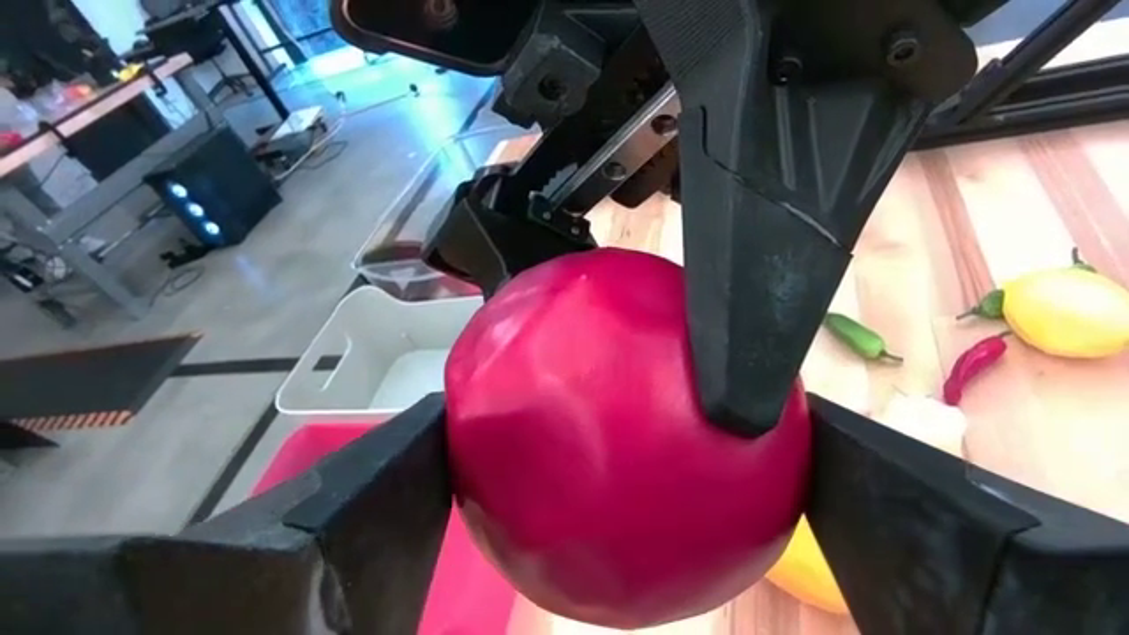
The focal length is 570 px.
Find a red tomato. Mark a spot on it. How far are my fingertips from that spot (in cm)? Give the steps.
Where the fingertips would meet: pixel (623, 423), depth ≈ 11.0 cm
Red tomato: pixel (628, 505), depth ≈ 8.0 cm
Forward = object depth - fingertip depth = 8.0 - 11.0 = -3.0 cm
Right of the fingertips ≈ -0.2 cm
Down from the fingertips ≈ 0.7 cm
Straight-line distance = √(forward² + right² + down²) = √((-3.0)² + (-0.2)² + 0.7²) = 3.1 cm
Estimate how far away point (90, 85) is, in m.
3.055
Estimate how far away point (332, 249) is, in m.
2.815
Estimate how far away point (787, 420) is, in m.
0.087
